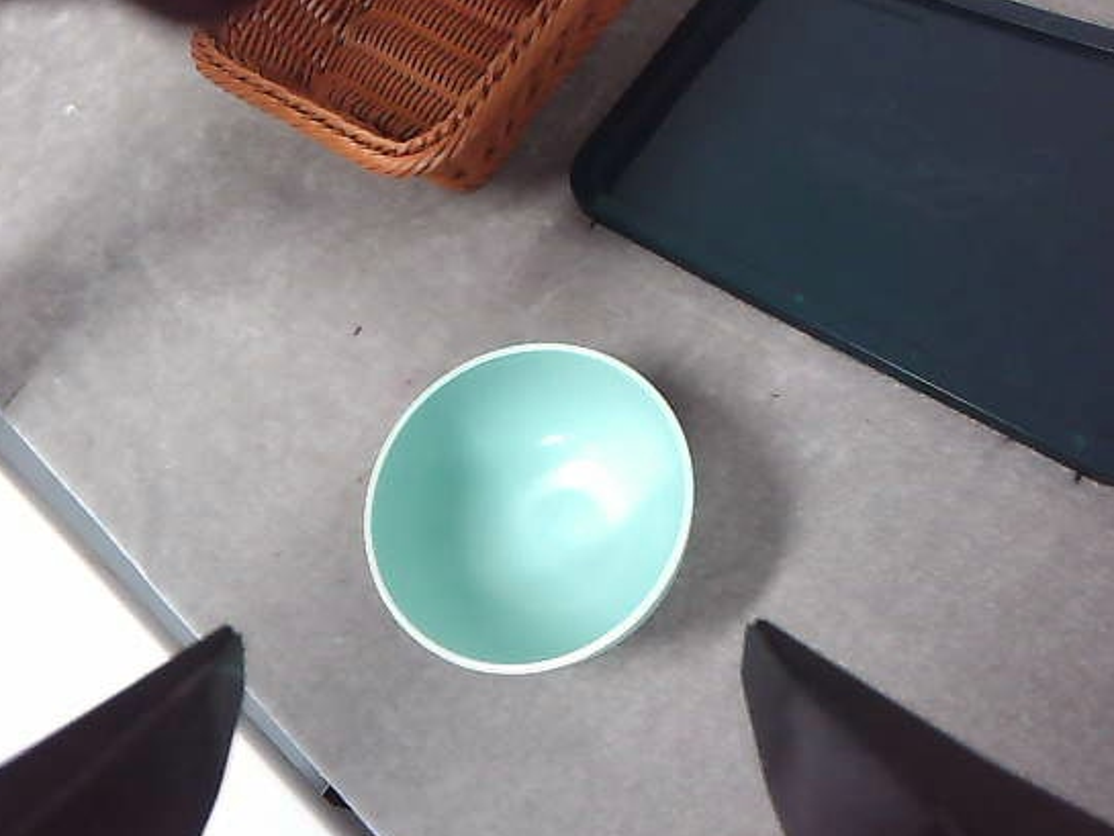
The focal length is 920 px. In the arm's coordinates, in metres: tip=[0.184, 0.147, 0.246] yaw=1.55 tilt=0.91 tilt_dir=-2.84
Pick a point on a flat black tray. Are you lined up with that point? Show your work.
Flat black tray: at (886, 172)
Where the gripper would land if lowered vertically: (744, 806)
Error right in the image: about 0.085 m
Error up in the image: about 0.233 m
Image right, in the arm's axes = (cos(yaw), sin(yaw)) = (cos(1.55), sin(1.55)) = (0.021, 1.000)
Image up, in the arm's axes = (-sin(yaw), cos(yaw)) = (-1.000, 0.021)
Move = error right * image right + error up * image up = 0.085 * (0.021, 1.000) + 0.233 * (-1.000, 0.021) = (-0.231, 0.090) m
Goal = tip + move = (0.184, 0.147) + (-0.231, 0.090) = (-0.047, 0.237) m
Distance to move = sqrt((-0.231)^2 + 0.090^2) = 0.248 m
Lined up (within 0.02 m)? 0.248 >= 0.02, so no
